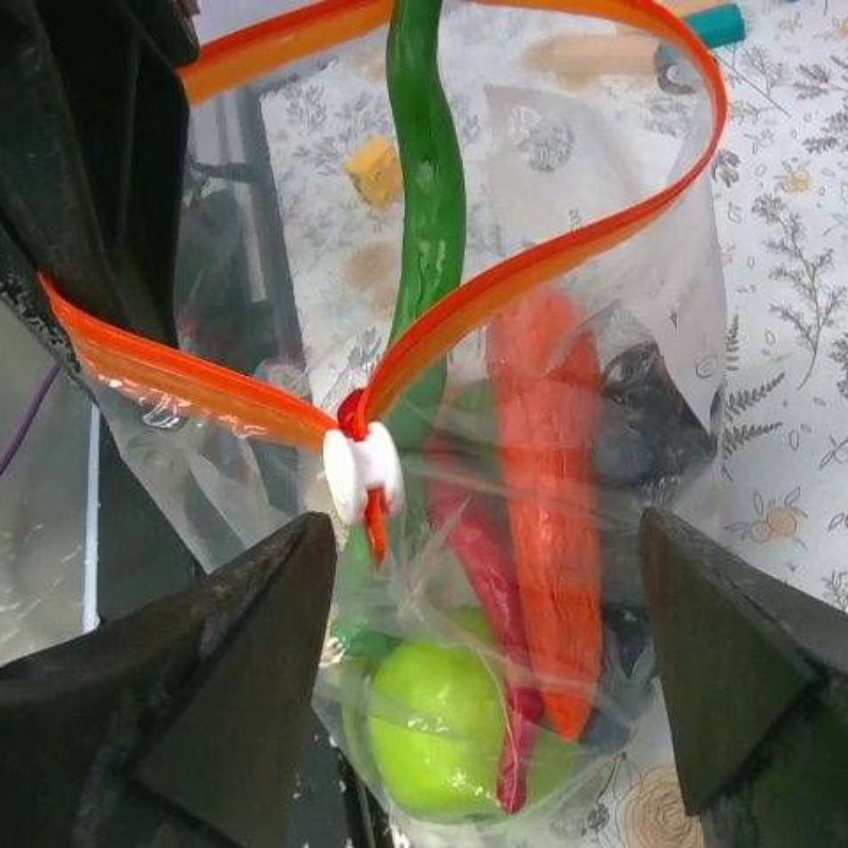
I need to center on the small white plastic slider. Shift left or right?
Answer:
left
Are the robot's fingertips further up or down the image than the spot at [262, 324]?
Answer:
down
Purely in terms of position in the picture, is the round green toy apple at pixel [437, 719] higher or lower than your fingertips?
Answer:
lower
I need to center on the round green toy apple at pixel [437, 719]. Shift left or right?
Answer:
left
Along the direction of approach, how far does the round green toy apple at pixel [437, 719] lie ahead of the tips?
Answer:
0.6 cm
